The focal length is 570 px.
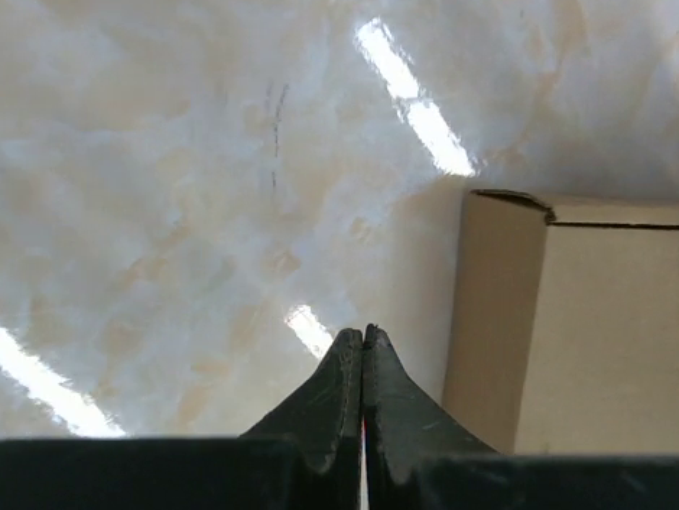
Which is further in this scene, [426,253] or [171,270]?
[426,253]

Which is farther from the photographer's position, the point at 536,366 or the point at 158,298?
the point at 158,298

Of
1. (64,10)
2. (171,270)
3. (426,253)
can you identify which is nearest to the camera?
(64,10)

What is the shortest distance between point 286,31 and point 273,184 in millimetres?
49

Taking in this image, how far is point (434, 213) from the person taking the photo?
209mm

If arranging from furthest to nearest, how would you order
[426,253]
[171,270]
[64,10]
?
[426,253], [171,270], [64,10]

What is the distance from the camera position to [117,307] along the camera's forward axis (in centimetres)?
19.0

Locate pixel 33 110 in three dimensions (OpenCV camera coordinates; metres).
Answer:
(-0.091, -0.043, 0.171)

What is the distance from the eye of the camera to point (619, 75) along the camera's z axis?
214mm

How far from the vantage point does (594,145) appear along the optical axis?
21.9 centimetres

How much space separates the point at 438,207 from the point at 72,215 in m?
0.124

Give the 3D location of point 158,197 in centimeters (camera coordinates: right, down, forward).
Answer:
(-5.8, -1.9, 18.5)

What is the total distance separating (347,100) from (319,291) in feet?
0.221

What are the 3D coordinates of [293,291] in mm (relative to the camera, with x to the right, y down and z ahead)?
(-16, 13, 203)

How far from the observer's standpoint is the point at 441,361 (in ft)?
0.733

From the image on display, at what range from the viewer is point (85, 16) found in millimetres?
169

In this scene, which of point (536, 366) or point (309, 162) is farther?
point (309, 162)

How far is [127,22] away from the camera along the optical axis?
0.565ft

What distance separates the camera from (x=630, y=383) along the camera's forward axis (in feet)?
0.598

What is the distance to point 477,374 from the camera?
20.0 cm

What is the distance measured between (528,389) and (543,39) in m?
0.125

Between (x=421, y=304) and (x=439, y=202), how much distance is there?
1.54 inches

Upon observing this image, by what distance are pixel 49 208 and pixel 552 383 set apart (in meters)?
0.167
